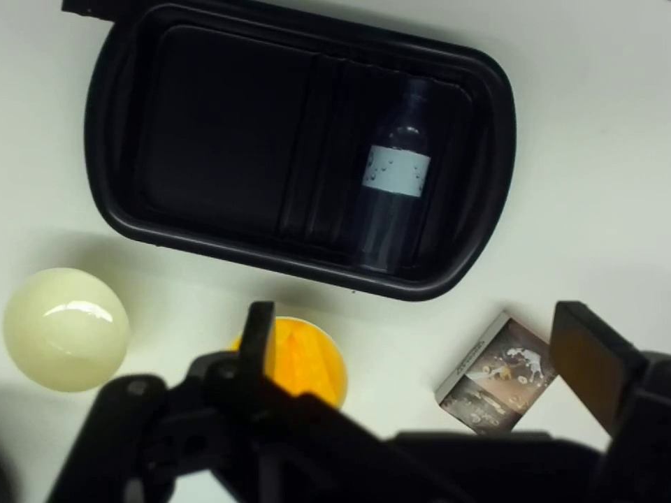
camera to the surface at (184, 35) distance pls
roughly 319 mm
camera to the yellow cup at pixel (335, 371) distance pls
roughly 318 mm
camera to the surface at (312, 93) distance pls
roughly 326 mm
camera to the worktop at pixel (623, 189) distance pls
roughly 342 mm
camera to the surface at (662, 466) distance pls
roughly 82 mm
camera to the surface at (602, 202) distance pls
roughly 343 mm
